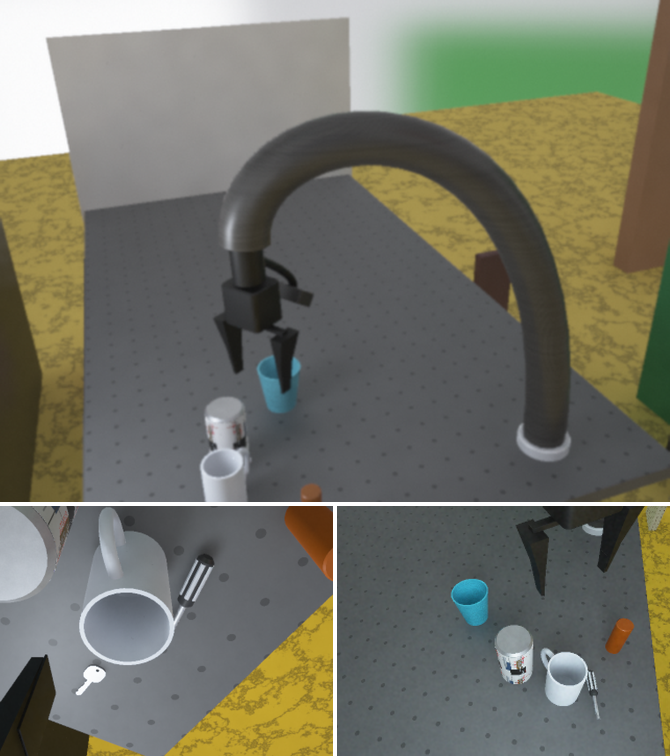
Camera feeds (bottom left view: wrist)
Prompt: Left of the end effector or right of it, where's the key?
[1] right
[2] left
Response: [2] left

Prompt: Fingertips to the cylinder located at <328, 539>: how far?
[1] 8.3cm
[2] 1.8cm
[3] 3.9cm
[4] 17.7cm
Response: [4] 17.7cm

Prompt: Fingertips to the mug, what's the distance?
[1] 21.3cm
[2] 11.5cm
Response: [1] 21.3cm

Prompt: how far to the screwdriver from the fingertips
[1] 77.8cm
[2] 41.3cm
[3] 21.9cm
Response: [3] 21.9cm

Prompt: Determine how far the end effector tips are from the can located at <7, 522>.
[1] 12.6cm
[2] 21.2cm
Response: [1] 12.6cm

